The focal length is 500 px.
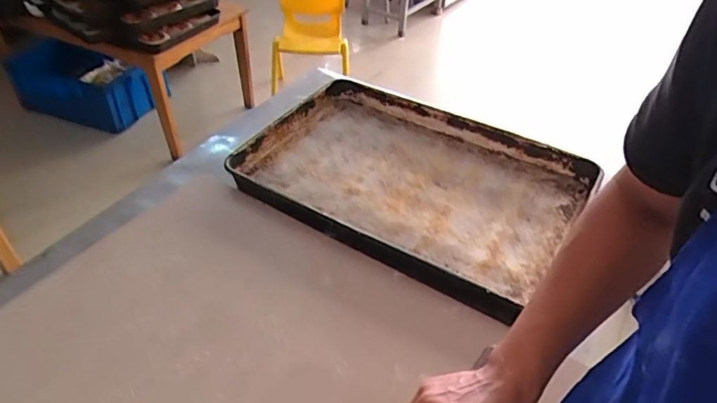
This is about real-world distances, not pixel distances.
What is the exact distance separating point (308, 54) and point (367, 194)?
1.718 metres

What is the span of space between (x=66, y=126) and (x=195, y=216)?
2.101m

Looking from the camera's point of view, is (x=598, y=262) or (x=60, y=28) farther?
(x=60, y=28)

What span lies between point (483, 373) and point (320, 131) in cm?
70.9

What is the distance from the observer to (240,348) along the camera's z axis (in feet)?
2.180

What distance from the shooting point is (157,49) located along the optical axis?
2.086 meters

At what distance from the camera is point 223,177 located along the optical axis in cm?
92.4

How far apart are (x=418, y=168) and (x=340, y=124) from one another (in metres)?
0.220

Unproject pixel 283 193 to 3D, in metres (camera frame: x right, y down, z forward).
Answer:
(-0.136, -0.015, 0.901)

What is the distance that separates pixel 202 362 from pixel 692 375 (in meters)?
0.554

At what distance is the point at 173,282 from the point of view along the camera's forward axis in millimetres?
741

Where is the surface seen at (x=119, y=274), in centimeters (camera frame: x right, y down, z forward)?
(-36.0, 10.9, 74.5)

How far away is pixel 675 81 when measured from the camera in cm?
33.5

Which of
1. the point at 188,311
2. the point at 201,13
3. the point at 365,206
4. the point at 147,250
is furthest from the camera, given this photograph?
the point at 201,13

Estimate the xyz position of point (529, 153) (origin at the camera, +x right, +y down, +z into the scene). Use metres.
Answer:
(0.345, -0.097, 0.999)

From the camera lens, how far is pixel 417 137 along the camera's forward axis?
1.040 meters

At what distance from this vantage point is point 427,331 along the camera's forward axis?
2.244ft

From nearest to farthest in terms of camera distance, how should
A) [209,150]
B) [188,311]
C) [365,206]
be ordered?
1. [188,311]
2. [365,206]
3. [209,150]

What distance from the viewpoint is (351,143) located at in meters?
1.041

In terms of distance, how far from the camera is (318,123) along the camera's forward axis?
1.107 meters

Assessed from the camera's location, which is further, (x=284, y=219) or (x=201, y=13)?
(x=201, y=13)

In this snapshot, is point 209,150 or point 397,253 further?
point 209,150

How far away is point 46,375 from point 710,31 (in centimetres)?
76.9
